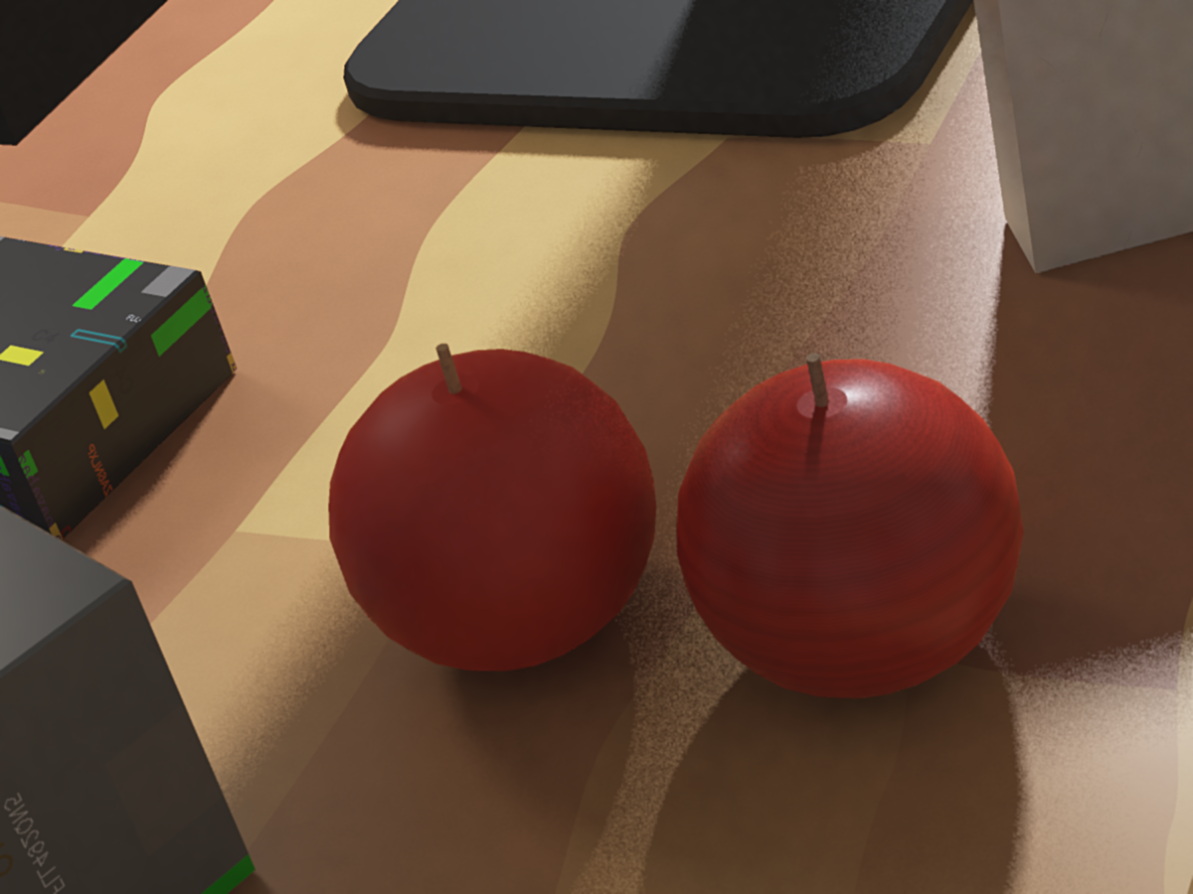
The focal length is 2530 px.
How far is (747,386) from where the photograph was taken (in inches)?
22.22

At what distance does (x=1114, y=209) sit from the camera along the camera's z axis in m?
0.567

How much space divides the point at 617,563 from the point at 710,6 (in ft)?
0.837

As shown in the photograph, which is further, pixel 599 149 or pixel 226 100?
pixel 226 100

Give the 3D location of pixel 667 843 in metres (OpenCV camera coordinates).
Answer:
(0.013, 0.072, 0.458)

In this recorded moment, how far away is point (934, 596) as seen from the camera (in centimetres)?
44.4

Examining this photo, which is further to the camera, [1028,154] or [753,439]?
[1028,154]

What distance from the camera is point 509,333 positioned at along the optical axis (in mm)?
602

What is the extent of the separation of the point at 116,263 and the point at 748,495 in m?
0.220

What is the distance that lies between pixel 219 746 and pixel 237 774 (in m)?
0.010

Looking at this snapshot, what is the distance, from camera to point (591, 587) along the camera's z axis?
47.8 centimetres

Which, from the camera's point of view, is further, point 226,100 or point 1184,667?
point 226,100

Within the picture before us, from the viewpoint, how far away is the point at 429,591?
0.472m

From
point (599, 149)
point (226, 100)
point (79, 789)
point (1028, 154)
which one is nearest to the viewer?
point (79, 789)

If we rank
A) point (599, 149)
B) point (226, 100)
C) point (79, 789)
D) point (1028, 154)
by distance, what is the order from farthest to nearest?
point (226, 100)
point (599, 149)
point (1028, 154)
point (79, 789)

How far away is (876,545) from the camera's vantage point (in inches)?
17.30

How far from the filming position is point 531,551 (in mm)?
469

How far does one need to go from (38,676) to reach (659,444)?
17.3 cm

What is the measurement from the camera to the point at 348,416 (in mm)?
589

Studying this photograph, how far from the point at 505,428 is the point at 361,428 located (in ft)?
0.105

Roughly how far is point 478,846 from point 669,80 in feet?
0.858

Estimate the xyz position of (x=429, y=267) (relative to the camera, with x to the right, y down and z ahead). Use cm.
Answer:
(-4.2, -4.5, 63.4)

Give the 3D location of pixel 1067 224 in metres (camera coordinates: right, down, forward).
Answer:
(0.106, -0.050, 0.567)
